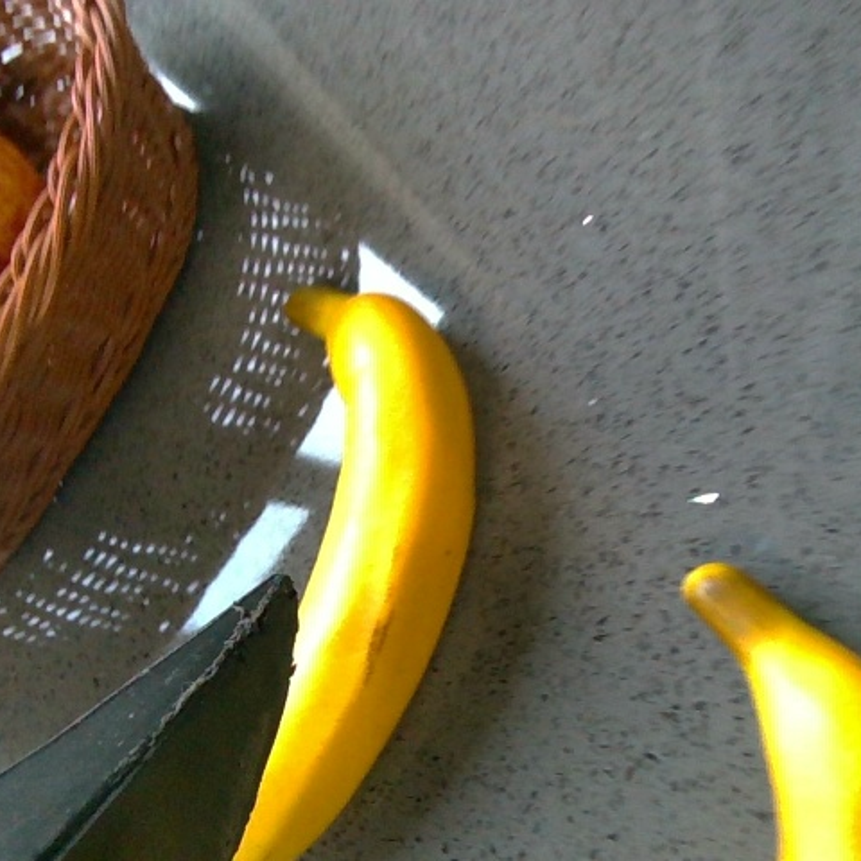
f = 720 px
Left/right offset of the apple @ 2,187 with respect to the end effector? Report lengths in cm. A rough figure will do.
19 cm left
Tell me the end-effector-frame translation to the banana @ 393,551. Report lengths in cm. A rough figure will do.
5 cm left; 5 cm down; 7 cm forward
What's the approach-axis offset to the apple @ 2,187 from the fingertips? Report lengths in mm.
approx. 176 mm
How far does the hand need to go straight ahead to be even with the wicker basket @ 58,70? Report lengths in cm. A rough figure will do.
approx. 26 cm
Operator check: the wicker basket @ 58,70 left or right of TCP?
left
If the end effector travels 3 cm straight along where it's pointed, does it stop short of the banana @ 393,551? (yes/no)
yes
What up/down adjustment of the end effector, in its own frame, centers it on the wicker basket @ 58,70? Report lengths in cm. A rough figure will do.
5 cm up
